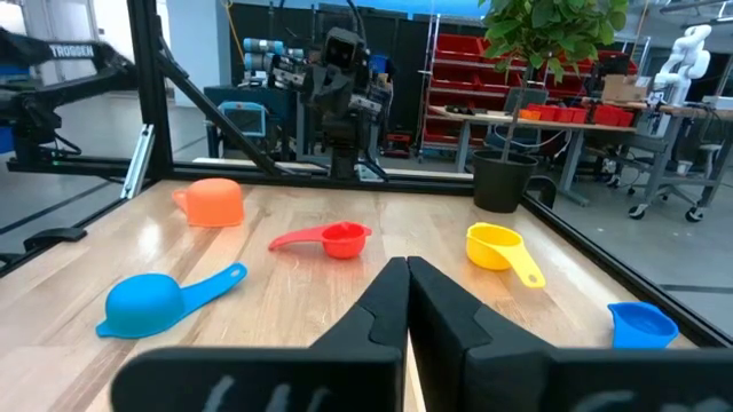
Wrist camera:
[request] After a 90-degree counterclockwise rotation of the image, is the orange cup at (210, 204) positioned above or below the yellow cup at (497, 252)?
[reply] below
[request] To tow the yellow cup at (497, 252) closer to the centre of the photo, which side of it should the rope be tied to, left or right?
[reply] left
